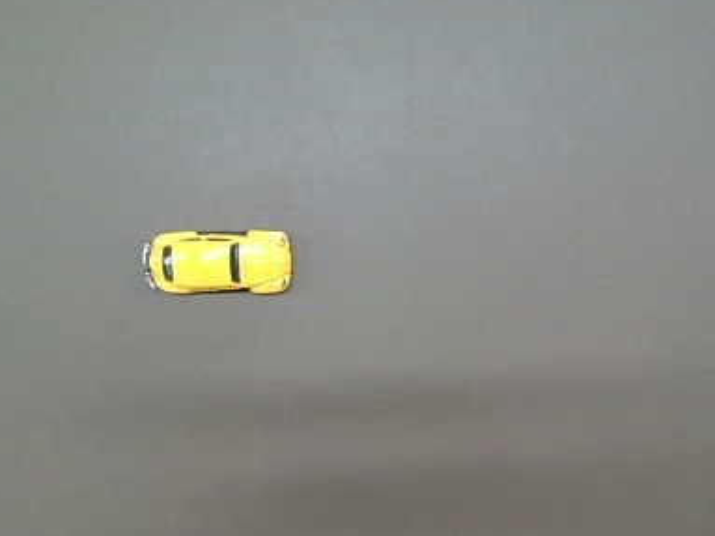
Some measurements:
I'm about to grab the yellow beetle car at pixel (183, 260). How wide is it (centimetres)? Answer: My estimate is 4.4 centimeters.
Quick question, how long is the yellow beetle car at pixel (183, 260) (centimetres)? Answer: Best guess, 11.1 centimeters.
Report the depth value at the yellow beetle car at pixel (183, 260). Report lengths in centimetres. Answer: 52.9 centimeters.
